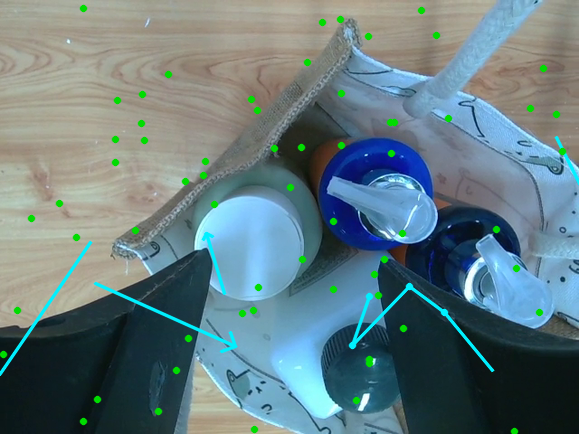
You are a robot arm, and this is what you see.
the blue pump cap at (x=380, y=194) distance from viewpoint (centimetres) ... 13.5
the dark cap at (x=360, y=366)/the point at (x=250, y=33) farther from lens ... point at (x=250, y=33)
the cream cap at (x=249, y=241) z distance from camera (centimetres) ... 14.9
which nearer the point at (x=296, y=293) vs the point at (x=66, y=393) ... point at (x=66, y=393)
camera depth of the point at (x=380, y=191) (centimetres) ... 13.7
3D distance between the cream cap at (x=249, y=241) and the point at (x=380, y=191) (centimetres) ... 5.7
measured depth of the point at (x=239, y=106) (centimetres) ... 28.8
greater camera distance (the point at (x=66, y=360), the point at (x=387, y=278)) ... point at (x=387, y=278)
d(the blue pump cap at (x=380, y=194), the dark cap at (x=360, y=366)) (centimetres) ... 6.7
